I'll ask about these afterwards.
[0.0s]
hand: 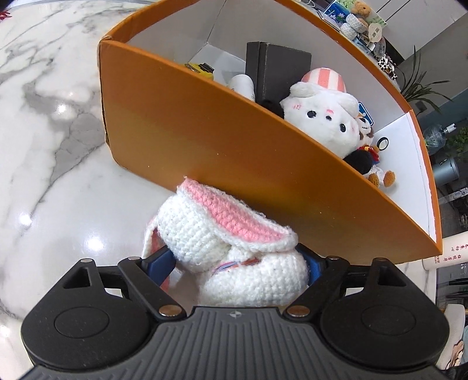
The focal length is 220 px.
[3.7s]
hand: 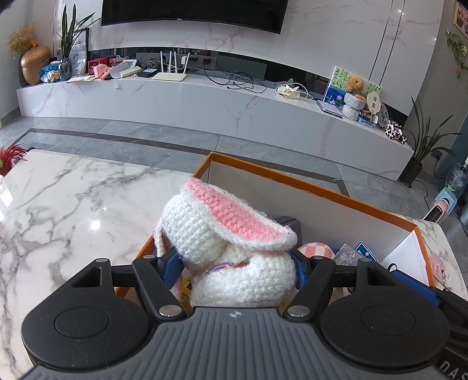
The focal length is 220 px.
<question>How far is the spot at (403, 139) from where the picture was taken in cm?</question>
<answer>114.4 centimetres</answer>
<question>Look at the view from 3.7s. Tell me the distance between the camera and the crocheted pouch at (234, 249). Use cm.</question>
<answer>11.0 centimetres</answer>
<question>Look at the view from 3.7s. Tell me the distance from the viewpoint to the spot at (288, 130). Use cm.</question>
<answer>124.4 centimetres</answer>
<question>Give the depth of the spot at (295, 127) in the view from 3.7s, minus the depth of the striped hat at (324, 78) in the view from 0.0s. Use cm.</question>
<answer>105.5 centimetres</answer>
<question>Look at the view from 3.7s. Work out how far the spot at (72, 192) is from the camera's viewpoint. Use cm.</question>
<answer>30.5 centimetres</answer>
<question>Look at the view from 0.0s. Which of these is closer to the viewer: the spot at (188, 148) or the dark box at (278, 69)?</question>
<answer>the spot at (188, 148)</answer>
